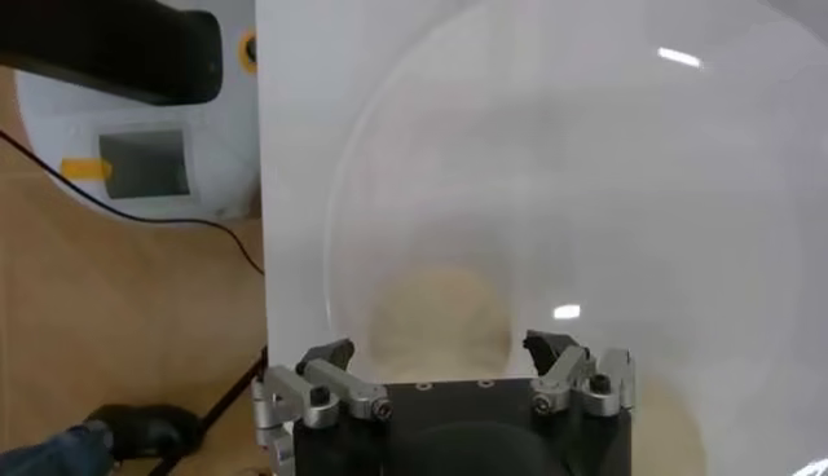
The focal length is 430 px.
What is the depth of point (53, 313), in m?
1.028
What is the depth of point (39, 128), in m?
0.772
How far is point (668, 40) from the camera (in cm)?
23.4
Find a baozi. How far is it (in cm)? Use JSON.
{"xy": [440, 312], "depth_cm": 24.2}
